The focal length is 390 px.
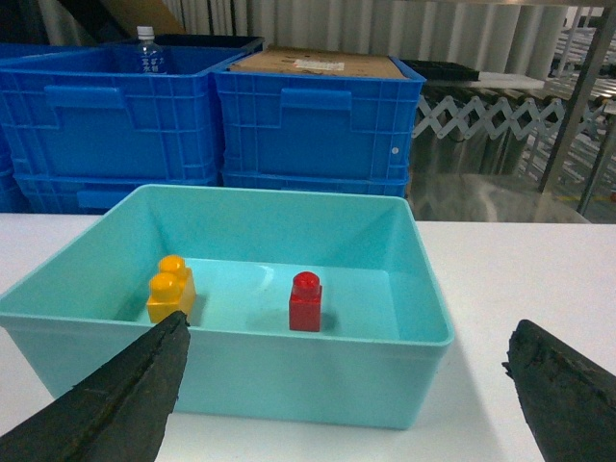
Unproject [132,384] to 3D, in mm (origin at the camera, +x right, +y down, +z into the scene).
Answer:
(-35, 28, 74)

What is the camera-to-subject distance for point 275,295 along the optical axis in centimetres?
42.9

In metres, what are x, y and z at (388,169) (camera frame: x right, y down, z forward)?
(0.115, -0.113, 0.623)

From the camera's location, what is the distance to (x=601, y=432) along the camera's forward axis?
72 mm

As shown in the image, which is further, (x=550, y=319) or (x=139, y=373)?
(x=550, y=319)

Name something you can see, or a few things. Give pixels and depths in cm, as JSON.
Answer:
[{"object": "blue box", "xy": [289, 370], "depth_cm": 26.0}, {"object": "steel shelf post", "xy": [575, 105], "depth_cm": 98.2}, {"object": "red block", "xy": [304, 300], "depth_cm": 36.4}]

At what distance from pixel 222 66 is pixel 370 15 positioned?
4.930 ft

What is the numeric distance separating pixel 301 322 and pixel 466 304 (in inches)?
7.48

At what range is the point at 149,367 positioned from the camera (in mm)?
78

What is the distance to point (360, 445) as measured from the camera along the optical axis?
283 millimetres

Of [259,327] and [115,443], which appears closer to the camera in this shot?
[115,443]

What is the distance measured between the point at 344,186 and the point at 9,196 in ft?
1.757

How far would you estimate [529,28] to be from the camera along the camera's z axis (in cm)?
178.8

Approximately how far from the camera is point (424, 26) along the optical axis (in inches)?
70.70

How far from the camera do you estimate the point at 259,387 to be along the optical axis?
0.275 meters

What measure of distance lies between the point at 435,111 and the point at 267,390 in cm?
117.7

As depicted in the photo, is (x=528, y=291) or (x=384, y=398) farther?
(x=528, y=291)

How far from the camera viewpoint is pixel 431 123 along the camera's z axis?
4.192 feet
